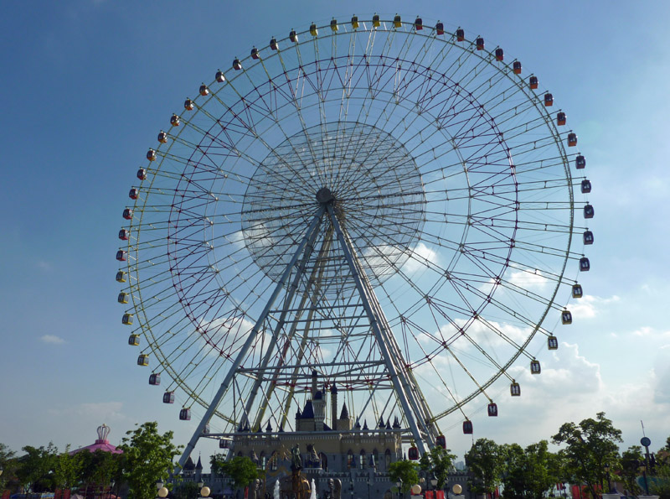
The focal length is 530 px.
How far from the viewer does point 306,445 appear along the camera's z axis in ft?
171

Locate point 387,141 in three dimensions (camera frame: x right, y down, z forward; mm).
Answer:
(4683, -9665, 47656)

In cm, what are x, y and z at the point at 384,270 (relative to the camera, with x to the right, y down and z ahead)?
(460, 193, 4916)

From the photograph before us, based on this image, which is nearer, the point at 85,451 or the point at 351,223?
the point at 351,223

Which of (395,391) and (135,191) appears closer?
(395,391)

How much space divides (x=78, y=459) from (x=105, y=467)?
243 inches

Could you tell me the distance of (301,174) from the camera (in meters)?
49.8

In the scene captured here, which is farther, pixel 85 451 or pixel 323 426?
pixel 85 451

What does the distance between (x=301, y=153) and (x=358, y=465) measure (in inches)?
1208

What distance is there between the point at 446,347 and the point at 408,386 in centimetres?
483

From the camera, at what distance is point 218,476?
1946 inches

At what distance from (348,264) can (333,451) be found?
19.9 m

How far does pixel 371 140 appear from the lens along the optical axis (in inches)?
1892

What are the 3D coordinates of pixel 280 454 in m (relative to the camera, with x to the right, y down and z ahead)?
(-5.25, 19.86, 51.78)

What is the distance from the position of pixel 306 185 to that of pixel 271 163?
407cm

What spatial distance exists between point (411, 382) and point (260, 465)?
18.2 meters

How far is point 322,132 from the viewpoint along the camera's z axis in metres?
49.8

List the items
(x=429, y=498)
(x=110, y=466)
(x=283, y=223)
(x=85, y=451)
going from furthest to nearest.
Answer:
(x=85, y=451) → (x=110, y=466) → (x=283, y=223) → (x=429, y=498)

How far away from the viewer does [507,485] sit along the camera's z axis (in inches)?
1962

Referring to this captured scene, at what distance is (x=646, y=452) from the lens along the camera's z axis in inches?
1396

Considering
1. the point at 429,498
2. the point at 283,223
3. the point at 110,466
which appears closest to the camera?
the point at 429,498

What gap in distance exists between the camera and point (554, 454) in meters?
52.6

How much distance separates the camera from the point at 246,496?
4747cm
